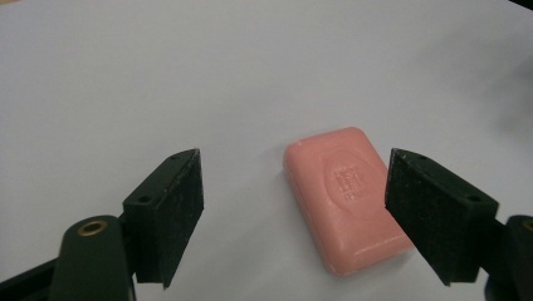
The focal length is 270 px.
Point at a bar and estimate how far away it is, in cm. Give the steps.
Position in the image: (347, 197)
Opposite edges: (321, 134), (372, 263)
Size in pixels = √((372 - 321)² + (263 - 134)²) = 139 px
True size ≈ 7.6 cm
Distance = focal length × true size / size in pixels = 270 × 7.6 / 139 = 14.8 cm
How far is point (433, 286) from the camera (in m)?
0.147
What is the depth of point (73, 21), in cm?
26.2
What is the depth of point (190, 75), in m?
0.228
